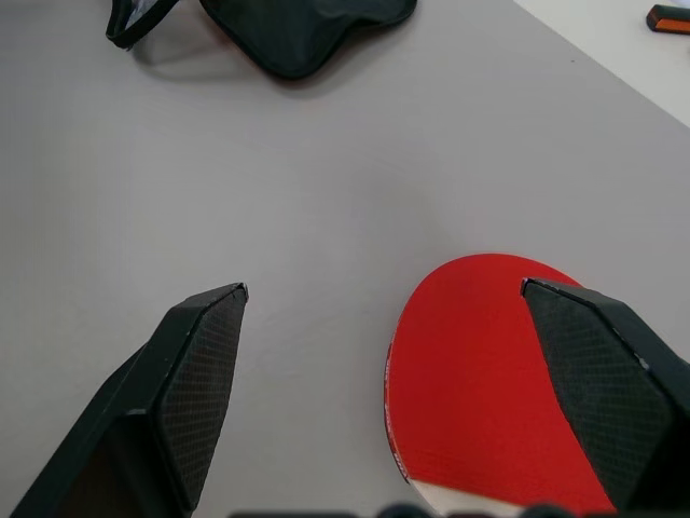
Q1. Give the 3D distance separating the spot at pixel (615,441) and the spot at pixel (554,305).
A) 0.11 metres B) 0.21 metres C) 0.03 metres D) 0.06 metres
A1. C) 0.03 metres

Q2. Estimate the true distance between the spot at pixel (578,406) and the spot at pixel (204,406).
A) 0.07 metres B) 0.05 metres
A2. A) 0.07 metres

Q3. Report the depth value at the spot at pixel (194,312).
A) 0.08 metres B) 0.16 metres
A3. A) 0.08 metres

Q4. What's the distance to the spot at pixel (554,305) from the camera position?
A) 0.01 metres B) 0.09 metres C) 0.02 metres D) 0.04 metres
A4. B) 0.09 metres

Q5. For this image, is the spot at pixel (615,441) less than 0.04 metres away from the camera?
A) No B) Yes
A5. A) No

Q6. how far away is the spot at pixel (204,406) from the camera in this shot
A) 0.07 metres B) 0.13 metres
A6. A) 0.07 metres

